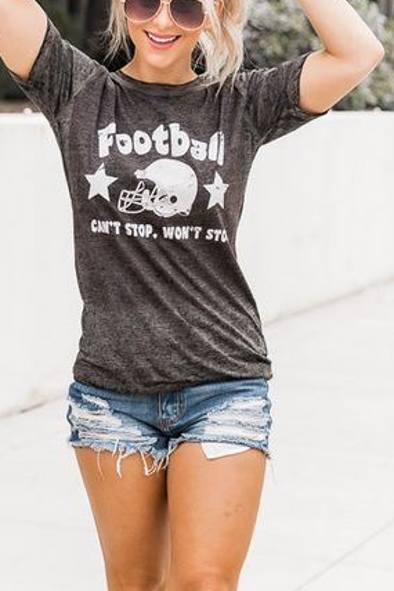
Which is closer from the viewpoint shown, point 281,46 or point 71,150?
point 71,150

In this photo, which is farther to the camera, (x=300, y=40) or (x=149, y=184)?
(x=300, y=40)

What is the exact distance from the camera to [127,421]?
140 inches

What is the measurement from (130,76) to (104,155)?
0.21m

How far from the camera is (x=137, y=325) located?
3509 mm

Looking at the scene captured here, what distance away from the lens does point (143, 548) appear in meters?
3.62

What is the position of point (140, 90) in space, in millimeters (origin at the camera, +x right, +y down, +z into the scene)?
(-110, -397, 3555)

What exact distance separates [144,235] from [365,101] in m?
11.2

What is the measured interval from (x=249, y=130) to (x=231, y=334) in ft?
1.31

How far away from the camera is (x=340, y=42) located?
11.7 feet

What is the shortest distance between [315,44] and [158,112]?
1011 centimetres

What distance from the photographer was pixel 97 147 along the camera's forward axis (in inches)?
138

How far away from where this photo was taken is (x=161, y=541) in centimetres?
365

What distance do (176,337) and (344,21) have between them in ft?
2.30

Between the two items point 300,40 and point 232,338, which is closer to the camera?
point 232,338

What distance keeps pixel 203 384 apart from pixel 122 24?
0.76 metres

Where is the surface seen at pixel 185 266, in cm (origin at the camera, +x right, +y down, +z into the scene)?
(-2, -6, 351)

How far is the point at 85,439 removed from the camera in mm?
3595

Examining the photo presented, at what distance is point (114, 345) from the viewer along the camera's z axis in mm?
3529

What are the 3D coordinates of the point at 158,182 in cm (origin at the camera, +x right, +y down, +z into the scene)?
(-7, -21, 346)

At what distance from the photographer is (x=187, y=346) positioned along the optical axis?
137 inches
